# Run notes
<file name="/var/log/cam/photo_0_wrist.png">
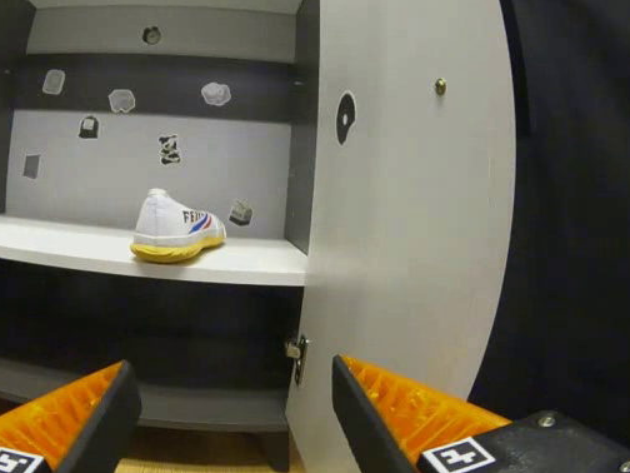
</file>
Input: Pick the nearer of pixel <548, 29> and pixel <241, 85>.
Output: pixel <241, 85>
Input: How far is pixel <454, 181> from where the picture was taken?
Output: 16.9 cm
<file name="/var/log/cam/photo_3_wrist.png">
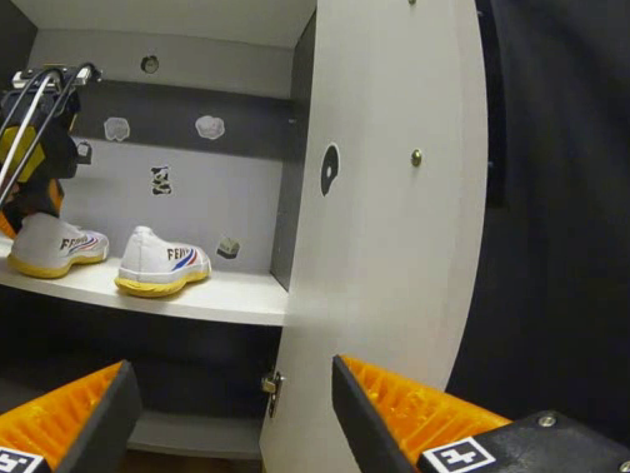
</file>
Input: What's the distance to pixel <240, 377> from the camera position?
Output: 67.6 cm
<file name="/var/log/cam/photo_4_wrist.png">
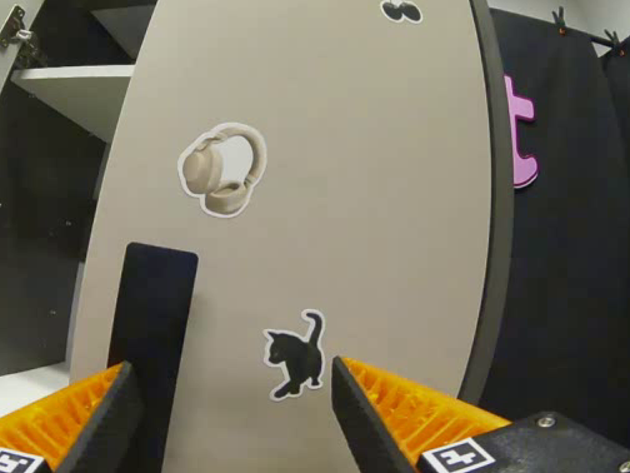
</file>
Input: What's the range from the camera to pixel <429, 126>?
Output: 25.8 cm
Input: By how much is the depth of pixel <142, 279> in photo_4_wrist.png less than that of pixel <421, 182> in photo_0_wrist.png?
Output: 3.1 cm
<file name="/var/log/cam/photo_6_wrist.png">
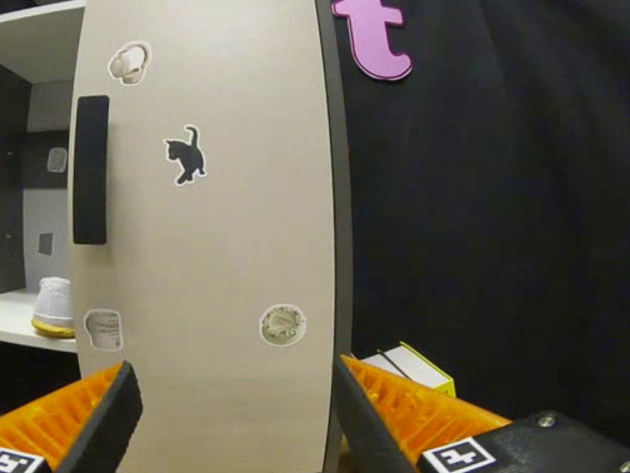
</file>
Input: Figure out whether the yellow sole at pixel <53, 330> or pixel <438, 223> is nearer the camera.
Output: the yellow sole at pixel <53, 330>
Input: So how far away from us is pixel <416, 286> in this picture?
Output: 89.3 cm
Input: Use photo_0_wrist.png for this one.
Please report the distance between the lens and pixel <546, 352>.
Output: 77.6 cm
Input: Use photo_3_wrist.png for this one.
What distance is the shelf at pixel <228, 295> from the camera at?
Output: 45.7 cm
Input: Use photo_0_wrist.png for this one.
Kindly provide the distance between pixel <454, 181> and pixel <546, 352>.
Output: 84.7 cm
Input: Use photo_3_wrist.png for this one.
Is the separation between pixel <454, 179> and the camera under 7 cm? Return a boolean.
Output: false
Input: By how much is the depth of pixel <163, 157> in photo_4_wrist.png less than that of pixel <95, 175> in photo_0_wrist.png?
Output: 38.1 cm
